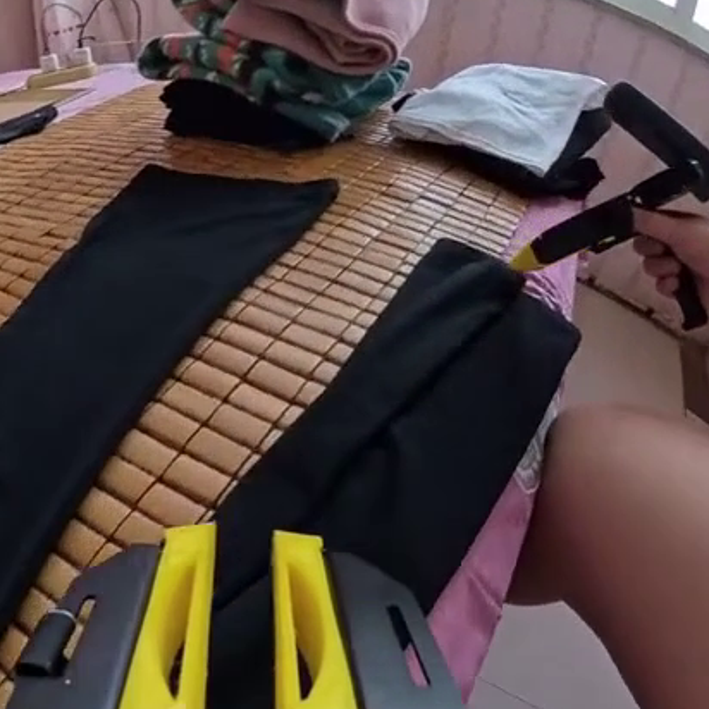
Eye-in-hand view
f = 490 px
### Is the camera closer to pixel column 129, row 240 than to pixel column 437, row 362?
No.

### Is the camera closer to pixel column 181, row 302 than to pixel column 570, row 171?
Yes.

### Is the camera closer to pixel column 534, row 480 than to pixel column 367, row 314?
Yes.

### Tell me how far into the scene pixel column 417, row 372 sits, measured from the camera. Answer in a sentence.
Pixel column 417, row 372 appears at a camera distance of 373 millimetres.

